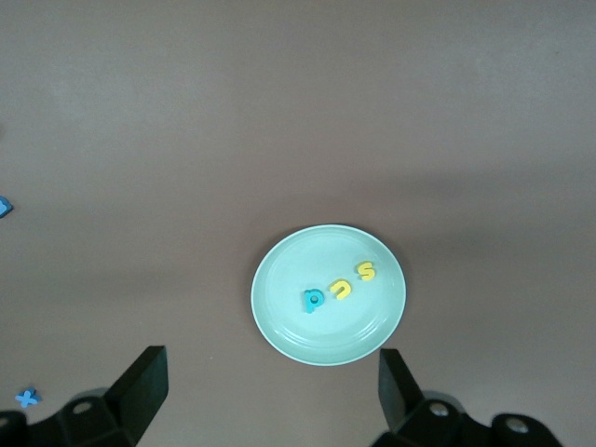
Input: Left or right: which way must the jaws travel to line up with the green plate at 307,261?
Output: right
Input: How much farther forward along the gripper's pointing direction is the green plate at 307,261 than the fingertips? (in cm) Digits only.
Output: 30.3
